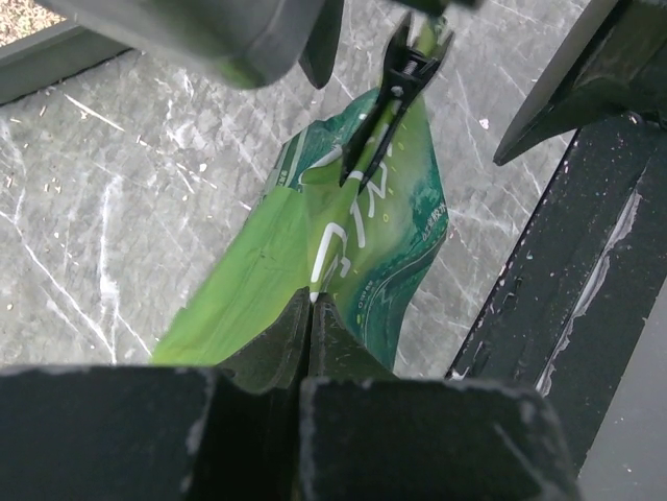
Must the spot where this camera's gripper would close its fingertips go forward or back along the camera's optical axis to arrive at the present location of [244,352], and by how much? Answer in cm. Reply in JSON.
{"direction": "back", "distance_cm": 5.9}

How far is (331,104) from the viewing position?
0.353m

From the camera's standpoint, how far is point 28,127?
0.341 metres

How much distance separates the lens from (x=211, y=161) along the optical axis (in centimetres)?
34.1

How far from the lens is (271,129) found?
0.347 meters

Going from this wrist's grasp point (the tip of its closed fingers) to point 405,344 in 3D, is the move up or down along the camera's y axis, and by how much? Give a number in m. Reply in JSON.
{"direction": "down", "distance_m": 0.054}

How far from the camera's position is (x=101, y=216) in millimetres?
330

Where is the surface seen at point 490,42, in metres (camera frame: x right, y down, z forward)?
(0.144, -0.192, 0.369)

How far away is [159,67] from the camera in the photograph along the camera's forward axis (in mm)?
354

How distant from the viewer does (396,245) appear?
0.182 metres

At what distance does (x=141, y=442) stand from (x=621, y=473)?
1.276 ft

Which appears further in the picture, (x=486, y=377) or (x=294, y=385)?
(x=486, y=377)

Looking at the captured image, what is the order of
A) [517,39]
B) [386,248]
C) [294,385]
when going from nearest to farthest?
[294,385] < [386,248] < [517,39]

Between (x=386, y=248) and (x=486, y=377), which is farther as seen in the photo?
(x=486, y=377)

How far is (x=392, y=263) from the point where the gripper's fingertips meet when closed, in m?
0.053

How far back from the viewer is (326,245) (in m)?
0.143

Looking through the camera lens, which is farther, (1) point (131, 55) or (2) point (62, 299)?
(1) point (131, 55)

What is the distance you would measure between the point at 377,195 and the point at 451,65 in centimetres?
25.8

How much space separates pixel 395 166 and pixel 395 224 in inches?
1.00

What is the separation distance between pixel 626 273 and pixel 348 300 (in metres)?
0.285

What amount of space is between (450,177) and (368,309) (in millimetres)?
203

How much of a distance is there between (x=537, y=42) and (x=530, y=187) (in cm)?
14.1

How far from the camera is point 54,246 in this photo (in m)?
0.324

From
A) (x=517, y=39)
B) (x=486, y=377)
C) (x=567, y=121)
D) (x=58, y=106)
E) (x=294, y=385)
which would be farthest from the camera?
(x=517, y=39)

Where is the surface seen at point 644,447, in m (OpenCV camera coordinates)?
(0.238, 0.148, 0.308)

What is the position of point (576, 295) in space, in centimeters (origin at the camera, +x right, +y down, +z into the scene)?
(19.8, 3.5, 32.8)

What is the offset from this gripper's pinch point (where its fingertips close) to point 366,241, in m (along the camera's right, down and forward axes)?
(0.020, -0.022, 0.017)
